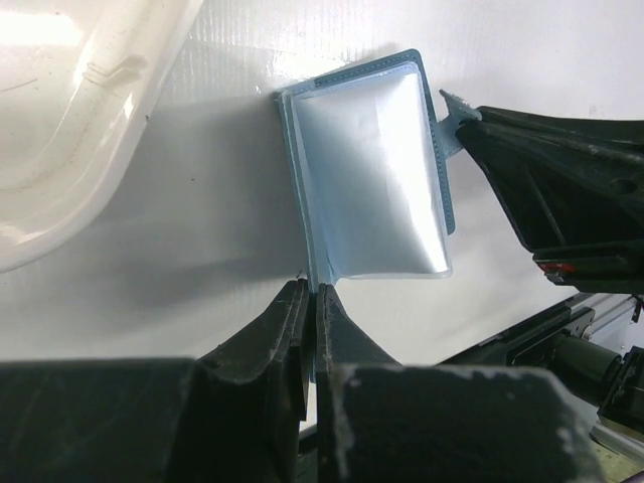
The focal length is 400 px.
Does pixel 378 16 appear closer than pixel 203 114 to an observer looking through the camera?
No

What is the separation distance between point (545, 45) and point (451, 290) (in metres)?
0.199

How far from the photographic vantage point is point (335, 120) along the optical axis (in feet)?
0.574

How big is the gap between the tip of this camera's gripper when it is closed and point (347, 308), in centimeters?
9.8

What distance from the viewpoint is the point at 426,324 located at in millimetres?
298

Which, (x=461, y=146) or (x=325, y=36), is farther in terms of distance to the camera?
(x=461, y=146)

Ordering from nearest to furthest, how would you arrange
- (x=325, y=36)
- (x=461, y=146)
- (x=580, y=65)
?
1. (x=325, y=36)
2. (x=461, y=146)
3. (x=580, y=65)

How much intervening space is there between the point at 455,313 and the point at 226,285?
202 mm

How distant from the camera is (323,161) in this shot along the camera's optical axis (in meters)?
0.182

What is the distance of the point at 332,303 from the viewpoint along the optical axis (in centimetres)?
11.5

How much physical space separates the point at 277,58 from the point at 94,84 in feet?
0.250

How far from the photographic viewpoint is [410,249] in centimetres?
18.8

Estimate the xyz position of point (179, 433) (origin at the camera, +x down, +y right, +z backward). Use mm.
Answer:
(15, -12, -31)

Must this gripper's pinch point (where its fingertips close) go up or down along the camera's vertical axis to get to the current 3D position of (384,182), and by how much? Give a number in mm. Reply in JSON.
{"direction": "up", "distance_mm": 45}

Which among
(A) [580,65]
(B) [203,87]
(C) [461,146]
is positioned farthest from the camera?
(A) [580,65]

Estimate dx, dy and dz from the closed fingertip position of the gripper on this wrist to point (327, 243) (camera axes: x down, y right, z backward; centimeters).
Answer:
(-1.7, 0.5, -4.7)

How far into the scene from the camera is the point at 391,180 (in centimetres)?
18.0

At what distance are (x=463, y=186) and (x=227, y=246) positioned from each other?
178 millimetres

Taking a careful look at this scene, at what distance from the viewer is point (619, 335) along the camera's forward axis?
2.050 ft

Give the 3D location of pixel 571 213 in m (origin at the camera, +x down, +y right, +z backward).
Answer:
(-0.016, 0.120, -0.192)

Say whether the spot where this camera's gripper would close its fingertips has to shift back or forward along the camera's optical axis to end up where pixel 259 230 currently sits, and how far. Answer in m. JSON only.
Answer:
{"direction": "forward", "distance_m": 0.044}

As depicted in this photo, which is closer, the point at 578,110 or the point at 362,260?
the point at 362,260

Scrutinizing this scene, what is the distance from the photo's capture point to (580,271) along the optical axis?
0.198 meters

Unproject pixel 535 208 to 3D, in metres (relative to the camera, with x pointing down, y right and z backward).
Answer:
(-0.019, 0.109, -0.204)

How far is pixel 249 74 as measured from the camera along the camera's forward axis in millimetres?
170

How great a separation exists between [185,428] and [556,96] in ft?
1.254

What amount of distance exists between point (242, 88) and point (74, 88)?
63 mm
